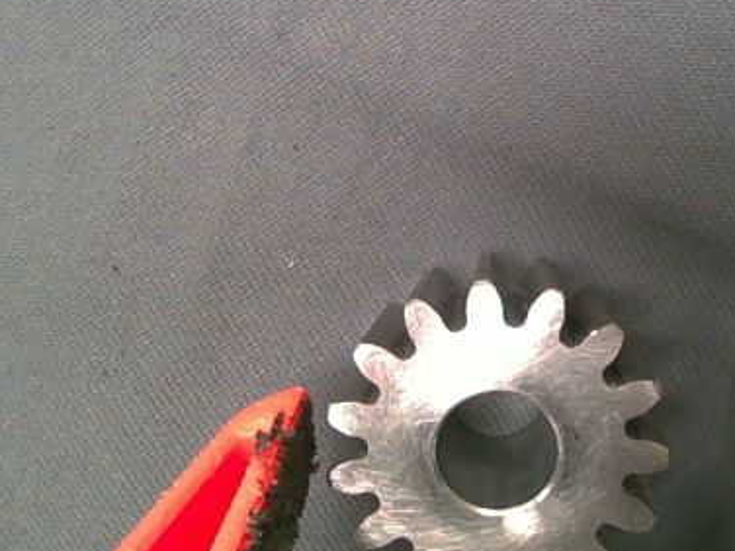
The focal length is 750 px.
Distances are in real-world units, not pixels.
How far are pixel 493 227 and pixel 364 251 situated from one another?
20 millimetres

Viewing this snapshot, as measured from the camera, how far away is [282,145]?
11.5cm

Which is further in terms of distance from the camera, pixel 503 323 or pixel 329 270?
pixel 329 270

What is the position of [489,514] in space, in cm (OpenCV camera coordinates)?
(1.5, 2.9, 9.3)

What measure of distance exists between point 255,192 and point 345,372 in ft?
0.101

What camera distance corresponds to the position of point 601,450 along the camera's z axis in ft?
0.295

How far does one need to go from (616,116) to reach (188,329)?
7.3cm

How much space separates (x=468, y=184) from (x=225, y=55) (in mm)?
41

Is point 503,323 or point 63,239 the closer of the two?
point 503,323

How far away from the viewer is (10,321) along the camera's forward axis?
127 millimetres

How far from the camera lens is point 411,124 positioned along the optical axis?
0.364 feet

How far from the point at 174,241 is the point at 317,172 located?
0.025 meters

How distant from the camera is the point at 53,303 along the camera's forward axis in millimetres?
125

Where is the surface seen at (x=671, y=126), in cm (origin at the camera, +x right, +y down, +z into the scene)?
(4.4, -2.2, 10.3)

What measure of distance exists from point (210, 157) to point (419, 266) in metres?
0.036

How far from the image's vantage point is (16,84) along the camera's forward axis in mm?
121

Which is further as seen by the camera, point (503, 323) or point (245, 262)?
point (245, 262)

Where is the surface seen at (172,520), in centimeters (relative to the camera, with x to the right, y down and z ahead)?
(-1.7, 2.2, 7.4)

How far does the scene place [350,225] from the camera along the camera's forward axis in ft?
0.377

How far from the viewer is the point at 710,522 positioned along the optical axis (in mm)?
111

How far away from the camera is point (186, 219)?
119mm
